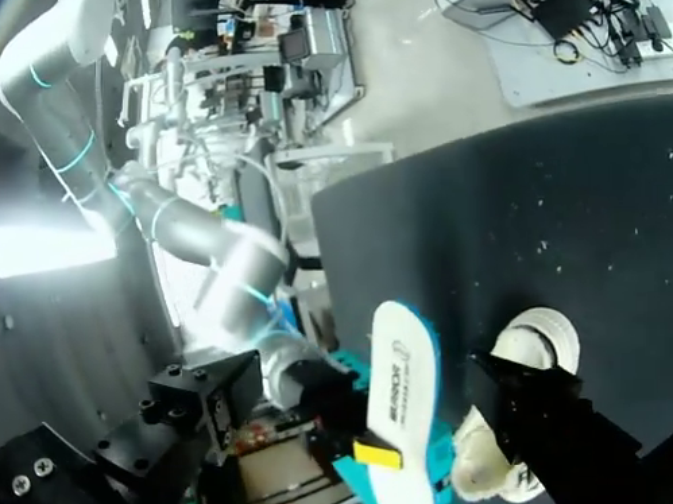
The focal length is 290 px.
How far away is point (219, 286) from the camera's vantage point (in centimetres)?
34.7

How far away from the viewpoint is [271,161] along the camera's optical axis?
1.209m

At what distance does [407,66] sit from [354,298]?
1214 millimetres

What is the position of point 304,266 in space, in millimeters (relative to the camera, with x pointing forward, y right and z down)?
(1337, -152, 66)

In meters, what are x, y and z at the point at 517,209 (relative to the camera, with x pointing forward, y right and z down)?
(0.213, 0.158, -0.039)

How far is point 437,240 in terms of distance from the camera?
0.322 meters

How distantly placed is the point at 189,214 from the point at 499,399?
0.437 meters

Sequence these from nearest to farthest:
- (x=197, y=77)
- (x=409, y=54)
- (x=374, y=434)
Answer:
1. (x=374, y=434)
2. (x=409, y=54)
3. (x=197, y=77)

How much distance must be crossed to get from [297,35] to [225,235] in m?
1.734

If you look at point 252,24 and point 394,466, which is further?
point 252,24

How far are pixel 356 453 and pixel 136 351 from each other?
5048 millimetres

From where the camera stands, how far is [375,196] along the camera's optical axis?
0.425 m

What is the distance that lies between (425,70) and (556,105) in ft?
2.197

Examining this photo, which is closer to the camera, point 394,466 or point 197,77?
point 394,466

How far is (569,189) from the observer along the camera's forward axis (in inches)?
6.33

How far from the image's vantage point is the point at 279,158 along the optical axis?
1.248 meters

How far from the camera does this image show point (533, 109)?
0.689 meters

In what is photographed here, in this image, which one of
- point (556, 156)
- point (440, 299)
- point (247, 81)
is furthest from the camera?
point (247, 81)

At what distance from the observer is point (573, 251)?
168 millimetres

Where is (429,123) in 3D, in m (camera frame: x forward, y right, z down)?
(1.169, 0.417, -0.597)

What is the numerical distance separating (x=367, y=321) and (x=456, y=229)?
12.46 inches

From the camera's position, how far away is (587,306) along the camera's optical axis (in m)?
0.161
